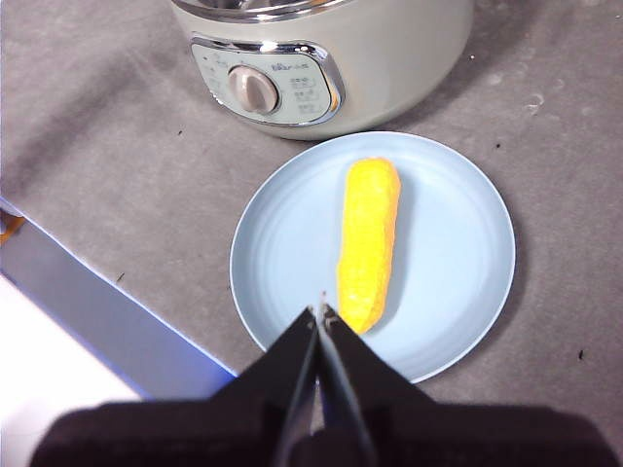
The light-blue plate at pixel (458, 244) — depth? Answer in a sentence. The distance from the camera to the light-blue plate at pixel (458, 244) is 314 millimetres.
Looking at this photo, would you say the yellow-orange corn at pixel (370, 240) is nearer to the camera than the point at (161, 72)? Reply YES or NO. YES
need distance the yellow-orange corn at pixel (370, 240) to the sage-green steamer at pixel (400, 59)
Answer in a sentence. The distance from the yellow-orange corn at pixel (370, 240) to the sage-green steamer at pixel (400, 59) is 133 millimetres.
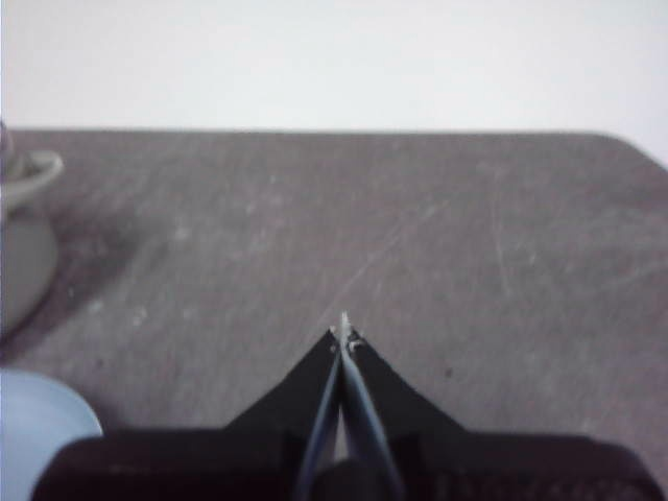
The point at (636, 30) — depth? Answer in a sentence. The distance from the camera to the point at (636, 30) is 681 millimetres.
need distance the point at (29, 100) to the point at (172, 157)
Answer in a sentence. The distance from the point at (29, 100) to the point at (172, 157) is 278 millimetres.
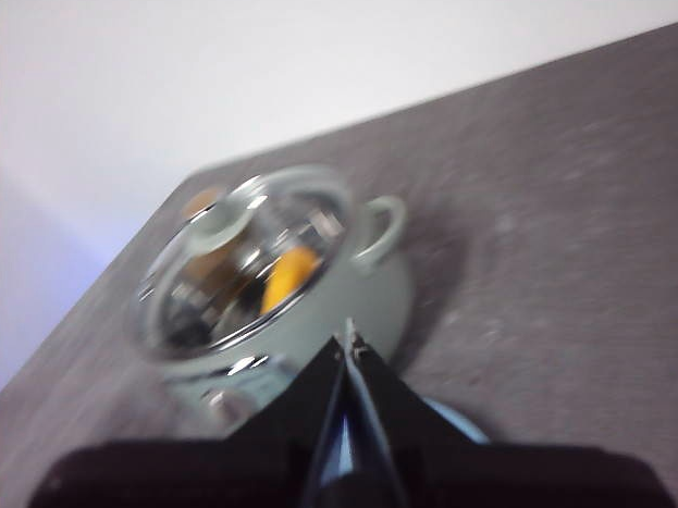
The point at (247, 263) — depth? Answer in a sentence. The distance from the camera to the point at (247, 263) is 546 millimetres.
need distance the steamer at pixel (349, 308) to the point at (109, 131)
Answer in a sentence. The distance from the steamer at pixel (349, 308) to the point at (109, 131) is 962 millimetres.
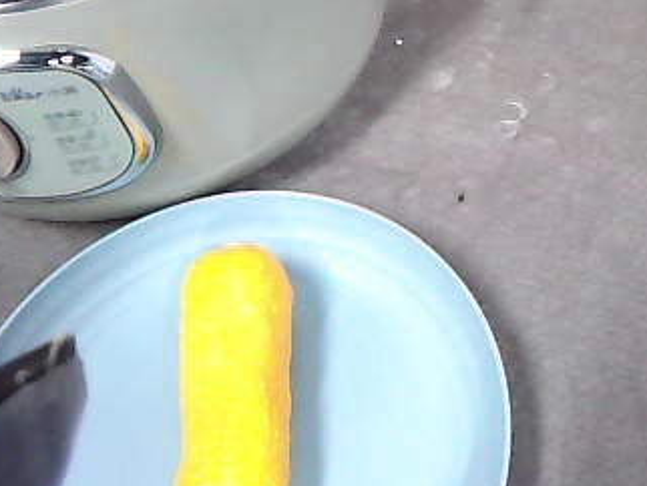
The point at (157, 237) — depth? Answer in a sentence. The distance from the camera to the point at (157, 237) is 382 millimetres.
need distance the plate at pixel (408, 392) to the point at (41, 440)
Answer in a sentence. The distance from the plate at pixel (408, 392) to the point at (41, 440) is 232 millimetres.
